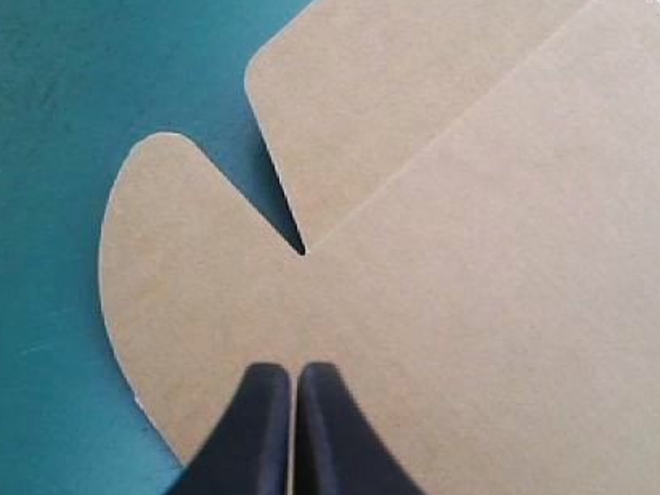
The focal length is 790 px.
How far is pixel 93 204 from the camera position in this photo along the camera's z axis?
0.387 meters

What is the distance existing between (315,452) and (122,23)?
38.2cm

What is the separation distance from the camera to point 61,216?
38.4 cm

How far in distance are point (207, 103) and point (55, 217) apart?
0.098m

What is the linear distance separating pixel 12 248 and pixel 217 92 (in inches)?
5.15

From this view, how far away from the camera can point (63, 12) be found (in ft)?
1.405

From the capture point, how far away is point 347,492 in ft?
0.278

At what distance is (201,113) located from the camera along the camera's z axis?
0.409 m

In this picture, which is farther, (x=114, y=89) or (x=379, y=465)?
(x=114, y=89)

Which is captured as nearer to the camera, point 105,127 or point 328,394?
point 328,394

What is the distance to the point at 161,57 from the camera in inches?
16.56

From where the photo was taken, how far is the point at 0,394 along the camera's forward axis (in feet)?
1.152

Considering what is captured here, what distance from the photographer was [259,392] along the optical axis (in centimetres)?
10.7

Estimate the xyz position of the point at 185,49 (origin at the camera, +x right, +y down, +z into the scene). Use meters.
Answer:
(-0.079, -0.108, 0.424)

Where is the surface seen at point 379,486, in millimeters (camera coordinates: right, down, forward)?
(5, 25, 86)

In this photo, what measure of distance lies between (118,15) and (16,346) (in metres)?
0.189

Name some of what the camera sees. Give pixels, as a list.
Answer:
- lid (525, 282)

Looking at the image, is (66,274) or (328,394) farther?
(66,274)
